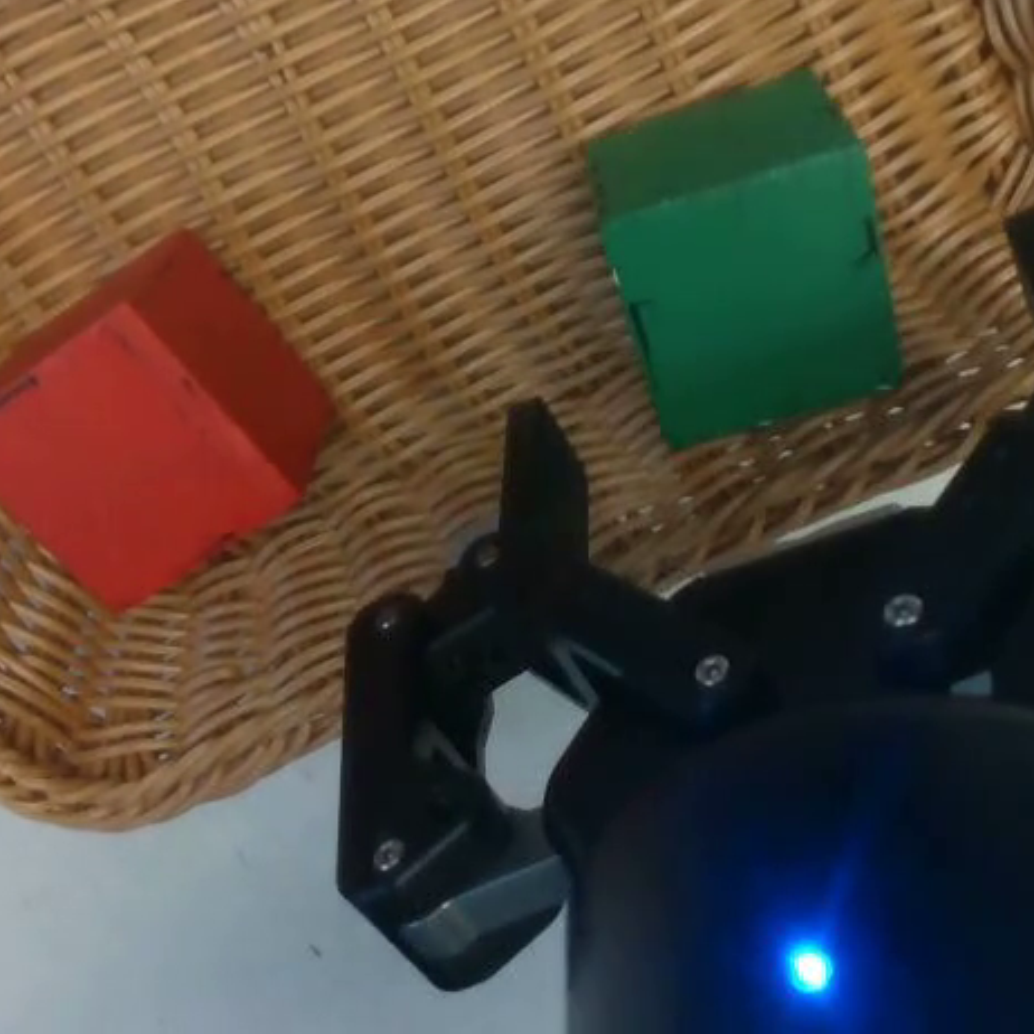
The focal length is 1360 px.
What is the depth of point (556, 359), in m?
0.32
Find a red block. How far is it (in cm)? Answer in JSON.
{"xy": [144, 419], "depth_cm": 25.8}
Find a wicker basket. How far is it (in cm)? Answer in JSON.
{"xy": [318, 97], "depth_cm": 28.6}
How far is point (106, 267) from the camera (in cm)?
29.7
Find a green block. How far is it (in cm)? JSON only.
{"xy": [750, 258], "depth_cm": 25.2}
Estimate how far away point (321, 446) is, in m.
0.32
